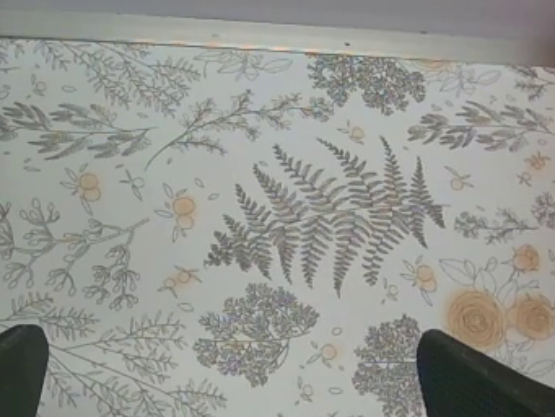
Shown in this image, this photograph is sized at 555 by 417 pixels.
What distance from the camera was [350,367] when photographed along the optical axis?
37.4 cm

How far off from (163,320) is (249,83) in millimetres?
162

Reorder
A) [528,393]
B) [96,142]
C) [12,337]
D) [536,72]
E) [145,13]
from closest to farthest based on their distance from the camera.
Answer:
[528,393] → [12,337] → [96,142] → [145,13] → [536,72]

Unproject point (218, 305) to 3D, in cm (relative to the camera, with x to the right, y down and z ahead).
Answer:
(-3.4, 5.6, 36.7)

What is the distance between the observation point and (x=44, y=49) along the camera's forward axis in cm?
39.3

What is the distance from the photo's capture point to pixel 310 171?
1.339ft

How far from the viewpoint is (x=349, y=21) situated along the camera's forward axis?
0.454 meters

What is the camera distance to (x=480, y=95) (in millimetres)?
456

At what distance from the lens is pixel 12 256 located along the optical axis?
0.349 metres

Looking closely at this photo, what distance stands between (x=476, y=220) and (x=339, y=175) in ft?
0.312

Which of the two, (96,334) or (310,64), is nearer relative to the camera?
(96,334)

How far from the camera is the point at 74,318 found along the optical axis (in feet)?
1.136

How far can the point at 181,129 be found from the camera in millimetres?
398

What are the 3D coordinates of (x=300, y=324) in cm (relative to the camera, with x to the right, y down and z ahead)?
(1.3, 6.9, 37.5)

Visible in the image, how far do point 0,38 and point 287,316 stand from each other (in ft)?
0.813

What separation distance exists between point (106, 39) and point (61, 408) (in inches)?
9.00

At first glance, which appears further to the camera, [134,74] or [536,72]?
[536,72]

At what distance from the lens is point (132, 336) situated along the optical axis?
35.1 cm

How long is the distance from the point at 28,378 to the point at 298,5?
0.356 m

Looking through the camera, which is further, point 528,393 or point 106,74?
point 106,74

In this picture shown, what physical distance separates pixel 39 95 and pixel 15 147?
0.037 metres

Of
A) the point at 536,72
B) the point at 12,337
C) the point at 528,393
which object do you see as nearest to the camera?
the point at 528,393

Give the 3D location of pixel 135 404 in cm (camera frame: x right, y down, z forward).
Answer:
(-7.8, 10.8, 33.9)
